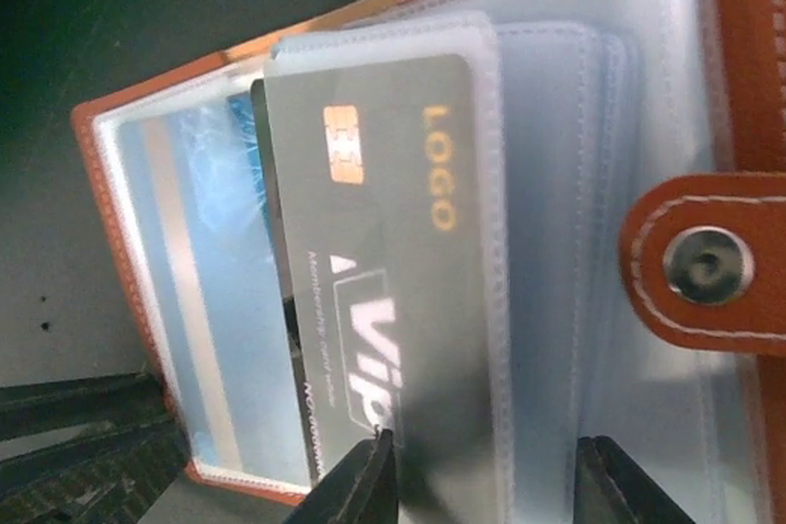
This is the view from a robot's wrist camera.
If this photo is mirrored horizontally, which side of the blue card seen at (217, 322) will the black VIP card seen at (399, 246) be on, left or right? left
Would pulling the blue card seen at (217, 322) toward the black VIP card seen at (399, 246) mean dragging it to the left in the image? no
